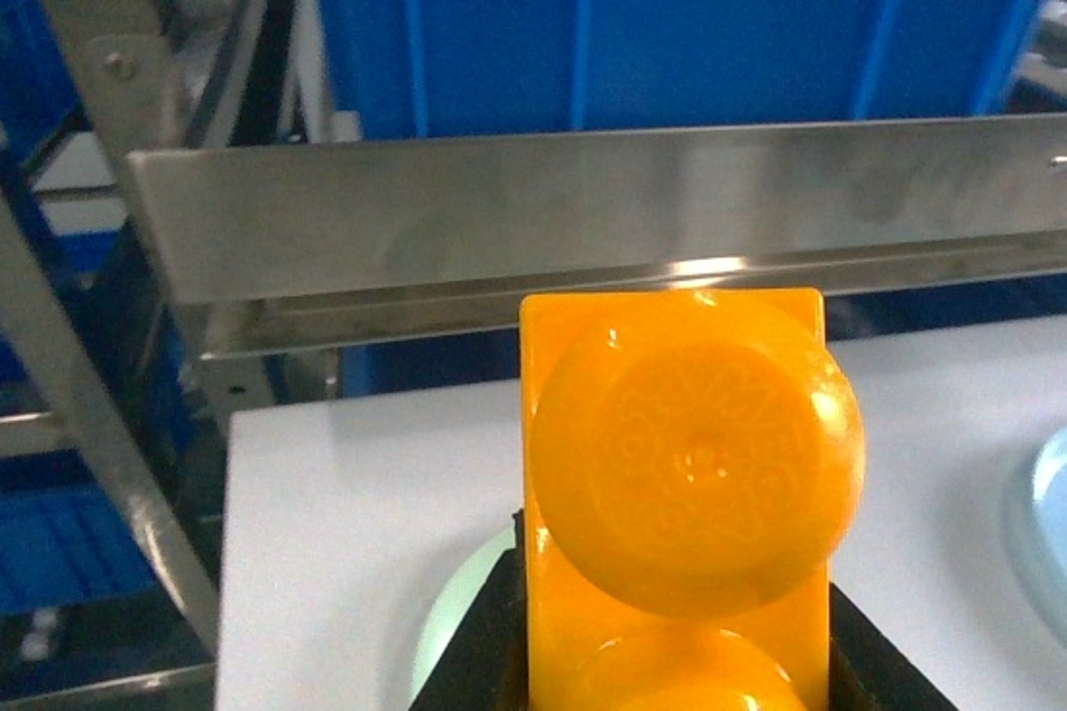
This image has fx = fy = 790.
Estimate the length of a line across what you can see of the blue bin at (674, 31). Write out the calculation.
Physical span ≈ 30.4 cm
Endpoints: (326, 31), (1029, 31)
Apparent span = 1029 - 326 = 703 px
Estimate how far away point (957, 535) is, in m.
0.425
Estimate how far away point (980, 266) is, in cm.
44.6
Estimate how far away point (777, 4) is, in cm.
31.8
